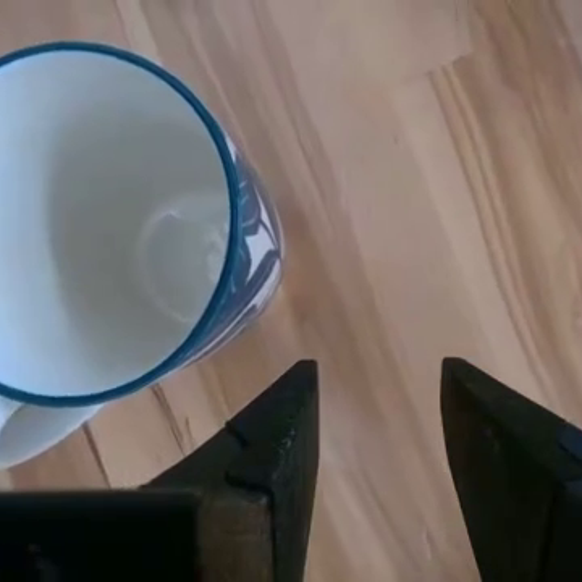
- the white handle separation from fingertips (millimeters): 100
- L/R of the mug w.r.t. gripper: left
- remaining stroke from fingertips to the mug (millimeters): 88
